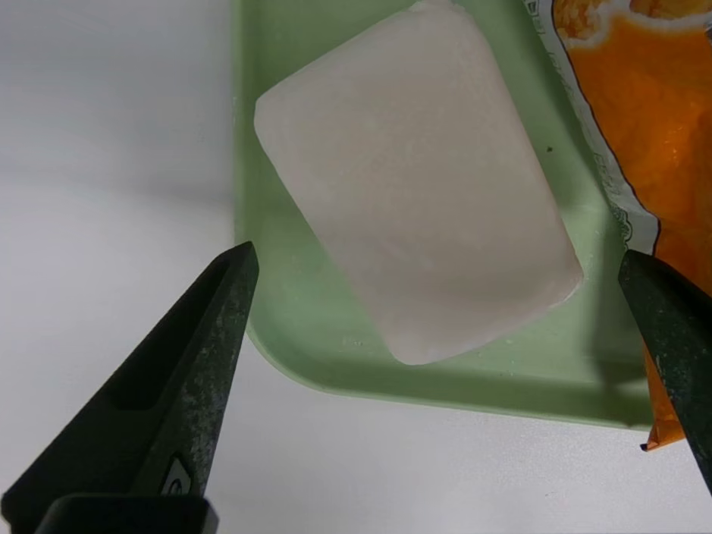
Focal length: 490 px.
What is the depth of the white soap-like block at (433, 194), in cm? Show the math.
Actual span ≈ 8.5 cm
Endpoints: (343, 42), (513, 329)
Span in the image = √((513 - 343)² + (329 - 42)²) = 334 px
Depth = focal length · actual span / span in the image = 490 · 8.5 / 334 = 12.5 cm
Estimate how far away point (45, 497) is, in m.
0.061
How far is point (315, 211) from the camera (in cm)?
12.6
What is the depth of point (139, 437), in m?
0.069
